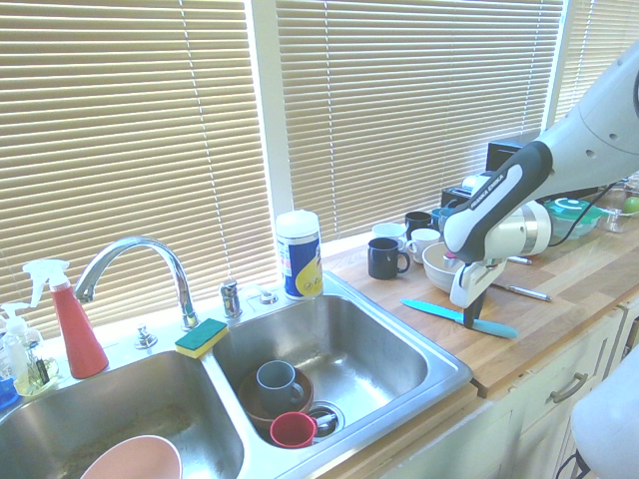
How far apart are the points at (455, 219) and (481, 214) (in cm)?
6.1
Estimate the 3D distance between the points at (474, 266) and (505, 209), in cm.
23.9
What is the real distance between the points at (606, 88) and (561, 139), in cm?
7.5
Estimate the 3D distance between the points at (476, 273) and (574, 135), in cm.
34.5
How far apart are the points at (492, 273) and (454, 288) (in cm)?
12.6
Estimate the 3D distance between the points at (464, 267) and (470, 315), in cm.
16.5
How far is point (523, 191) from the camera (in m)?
0.534
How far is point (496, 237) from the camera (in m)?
0.643
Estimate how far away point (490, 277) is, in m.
0.842
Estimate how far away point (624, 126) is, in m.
0.429
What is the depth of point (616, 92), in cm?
42.3
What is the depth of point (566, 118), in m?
0.501
